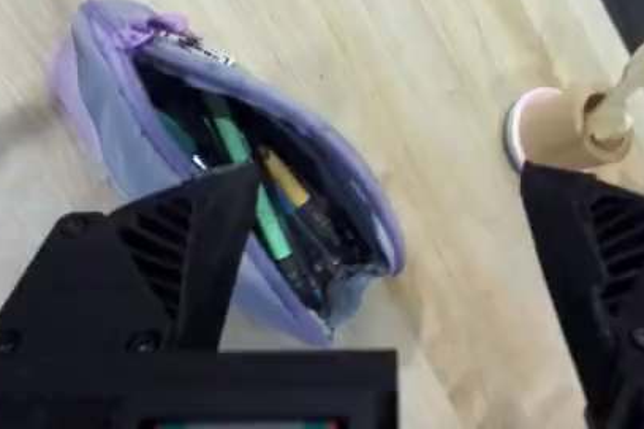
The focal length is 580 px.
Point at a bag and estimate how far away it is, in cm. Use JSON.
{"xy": [136, 73], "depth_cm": 26.5}
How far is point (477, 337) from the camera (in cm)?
40.6
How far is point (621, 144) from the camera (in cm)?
40.7
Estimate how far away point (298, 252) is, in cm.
33.1
